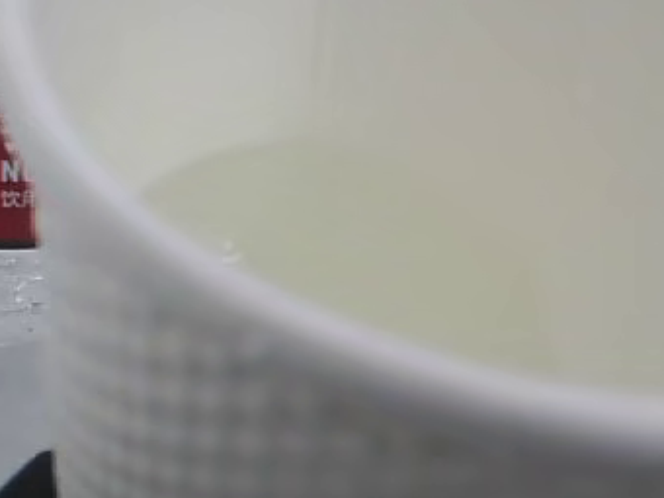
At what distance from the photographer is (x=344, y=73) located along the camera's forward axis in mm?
115

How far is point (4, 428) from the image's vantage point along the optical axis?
258 mm

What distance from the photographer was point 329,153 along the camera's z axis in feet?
0.393

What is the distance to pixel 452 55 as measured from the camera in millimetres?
112
